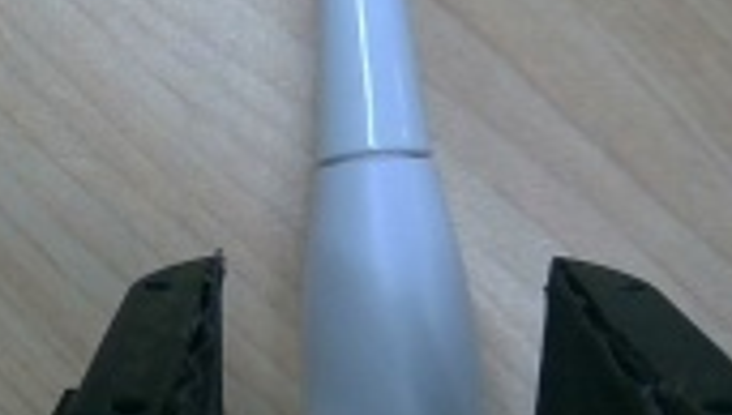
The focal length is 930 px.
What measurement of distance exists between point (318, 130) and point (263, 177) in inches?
0.53

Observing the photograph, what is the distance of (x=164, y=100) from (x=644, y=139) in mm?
72

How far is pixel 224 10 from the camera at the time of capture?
0.140 m

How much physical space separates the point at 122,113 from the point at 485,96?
5.4cm

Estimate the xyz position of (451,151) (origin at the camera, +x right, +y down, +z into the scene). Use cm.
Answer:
(1.2, -0.8, 14.1)

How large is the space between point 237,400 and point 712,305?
0.236 feet

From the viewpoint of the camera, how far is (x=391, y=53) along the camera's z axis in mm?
128

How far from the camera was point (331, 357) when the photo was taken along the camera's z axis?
11.8 cm

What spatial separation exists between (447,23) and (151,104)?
0.046 metres

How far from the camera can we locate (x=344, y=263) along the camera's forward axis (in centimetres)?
11.9

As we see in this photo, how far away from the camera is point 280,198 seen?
138mm

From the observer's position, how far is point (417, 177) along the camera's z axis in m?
0.123

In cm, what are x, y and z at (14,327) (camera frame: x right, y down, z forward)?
(-5.1, 1.7, 13.2)

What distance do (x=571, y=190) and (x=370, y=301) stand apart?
0.041m

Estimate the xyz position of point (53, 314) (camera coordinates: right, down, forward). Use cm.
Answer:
(-4.6, 1.6, 13.3)

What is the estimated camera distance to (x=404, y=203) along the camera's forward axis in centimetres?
12.1

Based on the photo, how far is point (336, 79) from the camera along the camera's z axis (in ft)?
0.420

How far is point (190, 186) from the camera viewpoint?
13.7cm
